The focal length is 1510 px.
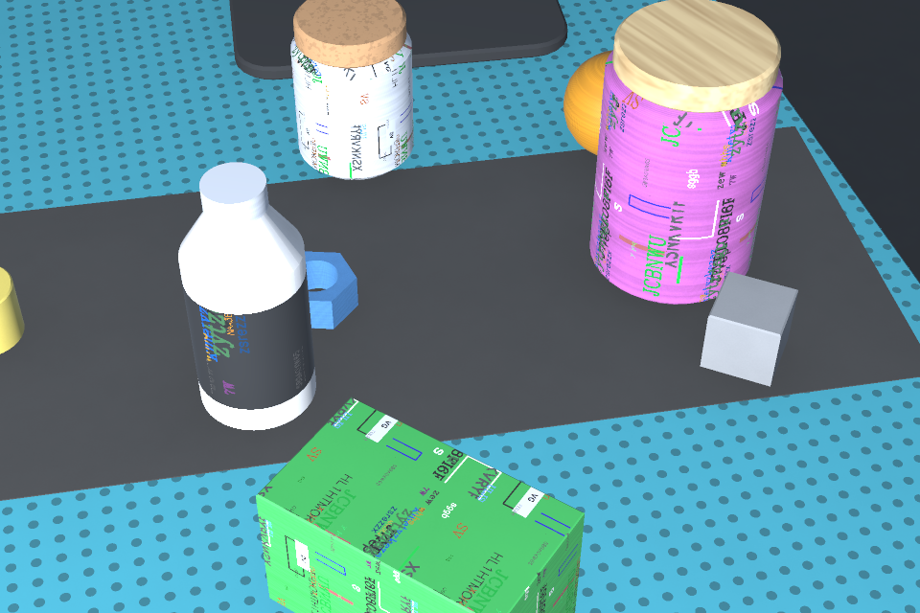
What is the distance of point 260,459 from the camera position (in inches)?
28.94

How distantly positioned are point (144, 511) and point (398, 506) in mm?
153

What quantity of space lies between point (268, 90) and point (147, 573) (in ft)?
1.24

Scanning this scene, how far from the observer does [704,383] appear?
2.538ft

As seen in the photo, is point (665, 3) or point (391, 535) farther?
point (665, 3)

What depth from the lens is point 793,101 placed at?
8.152ft

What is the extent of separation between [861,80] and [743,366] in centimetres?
188.0

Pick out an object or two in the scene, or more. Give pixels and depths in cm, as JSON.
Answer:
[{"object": "bottle", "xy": [247, 303], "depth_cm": 69.0}]

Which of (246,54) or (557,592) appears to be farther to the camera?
(246,54)

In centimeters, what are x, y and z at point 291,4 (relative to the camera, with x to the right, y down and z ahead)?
(-11.3, -20.3, 101.5)

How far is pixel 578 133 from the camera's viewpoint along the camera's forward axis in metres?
0.89

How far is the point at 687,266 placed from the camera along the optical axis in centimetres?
79.0

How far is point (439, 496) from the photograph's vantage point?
62.6cm

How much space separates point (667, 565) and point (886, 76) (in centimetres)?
201.4

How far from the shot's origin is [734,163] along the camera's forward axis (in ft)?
2.45

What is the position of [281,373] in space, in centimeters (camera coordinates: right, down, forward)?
(-8.6, 3.2, 72.8)

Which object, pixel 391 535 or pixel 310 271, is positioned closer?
pixel 391 535

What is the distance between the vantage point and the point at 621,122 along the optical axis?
750 mm
